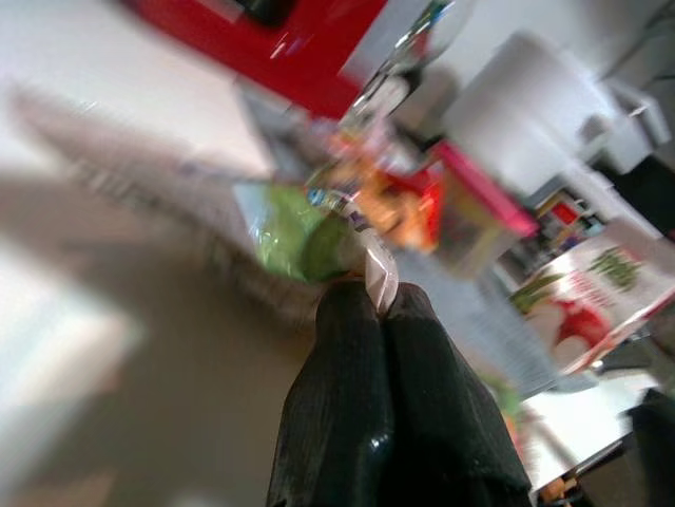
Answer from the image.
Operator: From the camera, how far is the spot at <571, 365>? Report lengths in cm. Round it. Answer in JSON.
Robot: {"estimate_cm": 31}
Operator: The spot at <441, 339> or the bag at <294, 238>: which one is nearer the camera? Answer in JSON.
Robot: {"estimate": "spot at <441, 339>"}
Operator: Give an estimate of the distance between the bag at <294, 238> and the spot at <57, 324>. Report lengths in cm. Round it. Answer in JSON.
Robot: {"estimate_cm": 6}
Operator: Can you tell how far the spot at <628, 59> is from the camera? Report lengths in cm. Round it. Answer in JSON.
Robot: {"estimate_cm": 92}
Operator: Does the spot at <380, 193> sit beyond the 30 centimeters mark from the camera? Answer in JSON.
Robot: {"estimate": false}
